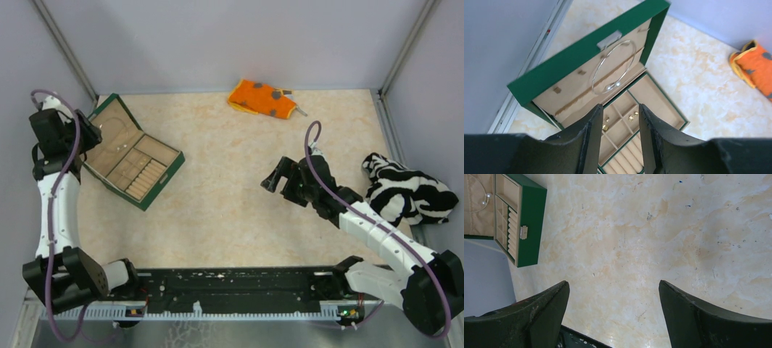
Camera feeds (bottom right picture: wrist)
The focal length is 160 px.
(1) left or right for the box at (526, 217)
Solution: Looks like left.
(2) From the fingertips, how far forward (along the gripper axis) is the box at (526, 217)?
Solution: Around 26 centimeters to go.
